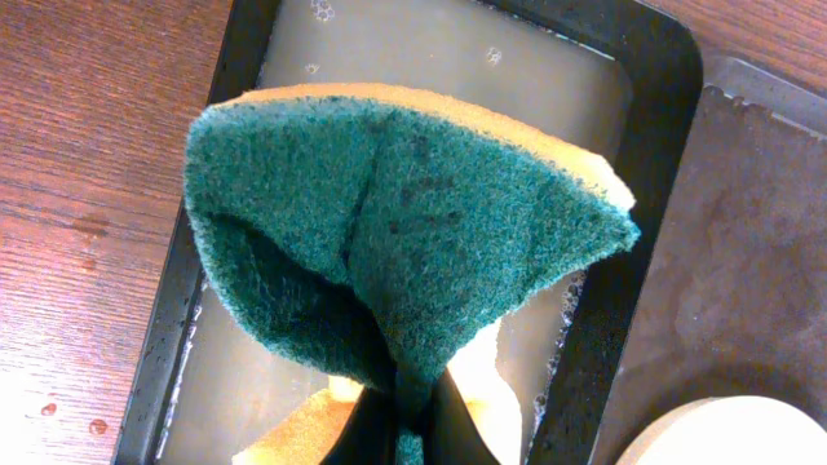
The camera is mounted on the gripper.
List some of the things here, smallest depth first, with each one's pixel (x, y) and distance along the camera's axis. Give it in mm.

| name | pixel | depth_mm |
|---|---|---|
| black tray | [660, 58] | 192 |
| white round object | [752, 430] | 252 |

